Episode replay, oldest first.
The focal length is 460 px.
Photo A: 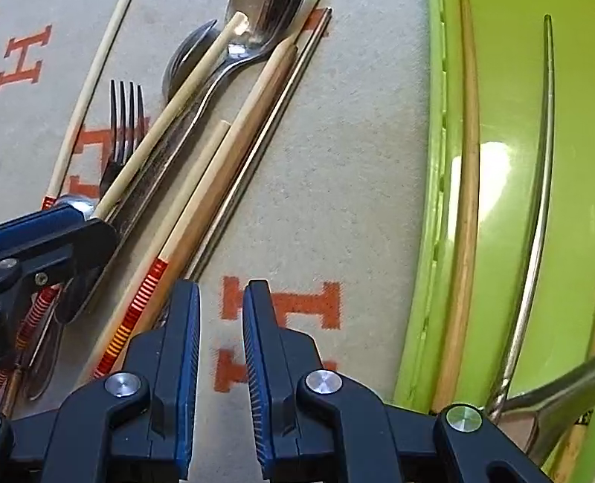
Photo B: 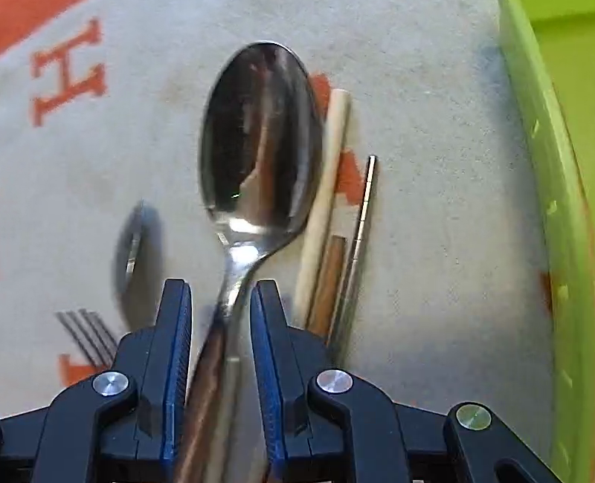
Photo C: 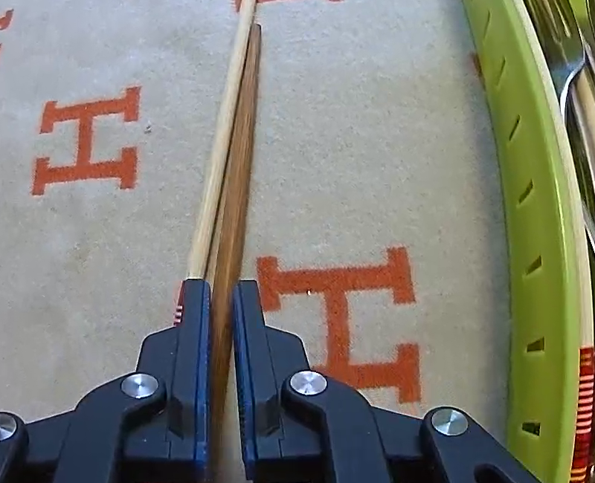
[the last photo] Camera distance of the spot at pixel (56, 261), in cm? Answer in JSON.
{"value_cm": 14.4}
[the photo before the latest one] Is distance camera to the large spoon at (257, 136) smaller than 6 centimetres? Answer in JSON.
{"value": false}
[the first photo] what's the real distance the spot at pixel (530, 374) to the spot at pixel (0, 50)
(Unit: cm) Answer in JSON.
{"value_cm": 35.4}
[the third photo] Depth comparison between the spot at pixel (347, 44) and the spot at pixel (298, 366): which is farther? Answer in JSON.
{"value": "spot at pixel (347, 44)"}
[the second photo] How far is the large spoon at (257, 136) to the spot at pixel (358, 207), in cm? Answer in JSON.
{"value_cm": 3.5}
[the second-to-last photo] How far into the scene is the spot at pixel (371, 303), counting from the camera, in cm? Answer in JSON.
{"value_cm": 12.3}
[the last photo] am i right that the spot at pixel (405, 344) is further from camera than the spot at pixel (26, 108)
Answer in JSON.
{"value": false}
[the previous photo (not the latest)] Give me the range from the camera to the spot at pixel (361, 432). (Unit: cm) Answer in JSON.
{"value_cm": 7.1}
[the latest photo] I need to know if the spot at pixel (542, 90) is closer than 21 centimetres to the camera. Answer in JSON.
{"value": true}
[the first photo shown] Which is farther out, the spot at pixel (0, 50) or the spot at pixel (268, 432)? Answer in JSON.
{"value": "spot at pixel (0, 50)"}
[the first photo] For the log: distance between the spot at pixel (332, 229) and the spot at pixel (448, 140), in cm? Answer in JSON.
{"value_cm": 5.5}
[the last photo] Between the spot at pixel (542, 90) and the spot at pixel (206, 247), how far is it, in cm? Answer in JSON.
{"value_cm": 10.4}
